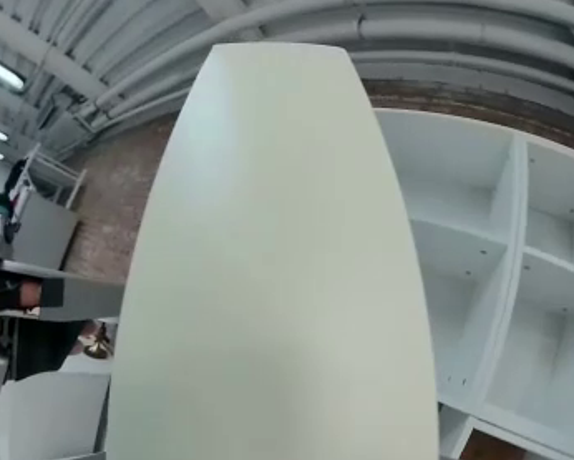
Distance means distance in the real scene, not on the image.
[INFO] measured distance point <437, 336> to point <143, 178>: 1889 mm.
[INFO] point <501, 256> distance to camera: 426 mm.
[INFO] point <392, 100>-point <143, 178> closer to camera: Point <392, 100>.
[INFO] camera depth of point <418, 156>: 746 mm.
